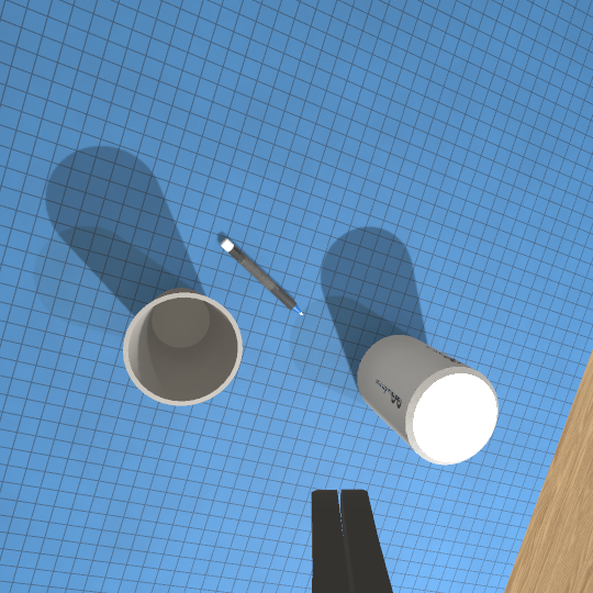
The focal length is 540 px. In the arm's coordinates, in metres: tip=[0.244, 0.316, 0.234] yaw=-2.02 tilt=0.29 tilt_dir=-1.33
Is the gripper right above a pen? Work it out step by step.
Pen: pixel (260, 276)
Where the gripper would land: (233, 318)
Error right in the picture ≈ 0.034 m
Error up in the picture ≈ 0.015 m
Picture right, in the arm's axes = (cos(yaw), sin(yaw)) = (cos(-2.02), sin(-2.02)) = (-0.434, -0.901)
Picture up, in the arm's axes = (-sin(yaw), cos(yaw)) = (0.901, -0.434)
Move = error right × picture right + error up × picture up = 0.034 × (-0.434, -0.901) + 0.015 × (0.901, -0.434) = (-0.001, -0.037) m
Goal = tip + move = (0.244, 0.316) + (-0.001, -0.037) = (0.243, 0.279) m
Length of the move = √((-0.001)² + (-0.037)²) = 0.037 m
Lined up (within 0.02 m)? 0.037 ≥ 0.02, so no
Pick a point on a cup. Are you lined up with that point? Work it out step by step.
Cup: pixel (182, 348)
Where the gripper would land: (233, 318)
Error right in the picture ≈ -0.030 m
Error up in the picture ≈ -0.041 m
Picture right, in the arm's axes = (cos(yaw), sin(yaw)) = (cos(-2.02), sin(-2.02)) = (-0.434, -0.901)
Picture up, in the arm's axes = (-sin(yaw), cos(yaw)) = (0.901, -0.434)
Move = error right × picture right + error up × picture up = -0.030 × (-0.434, -0.901) + (-0.041) × (0.901, -0.434) = (-0.024, 0.045) m
Goal = tip + move = (0.244, 0.316) + (-0.024, 0.045) = (0.220, 0.361) m
Length of the move = √((-0.024)² + 0.045²) = 0.051 m
Lined up (within 0.02 m)? 0.051 ≥ 0.02, so no
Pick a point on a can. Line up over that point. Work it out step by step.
Can: pixel (428, 399)
Where the gripper would land: (233, 318)
Error right in the picture ≈ 0.133 m
Error up in the picture ≈ -0.062 m
Picture right, in the arm's axes = (cos(yaw), sin(yaw)) = (cos(-2.02), sin(-2.02)) = (-0.434, -0.901)
Picture up, in the arm's axes = (-sin(yaw), cos(yaw)) = (0.901, -0.434)
Move = error right × picture right + error up × picture up = 0.133 × (-0.434, -0.901) + (-0.062) × (0.901, -0.434) = (-0.114, -0.093) m
Goal = tip + move = (0.244, 0.316) + (-0.114, -0.093) = (0.130, 0.223) m
Length of the move = √((-0.114)² + (-0.093)²) = 0.147 m
Lined up already (within 0.02 m)? 0.147 ≥ 0.02, so no
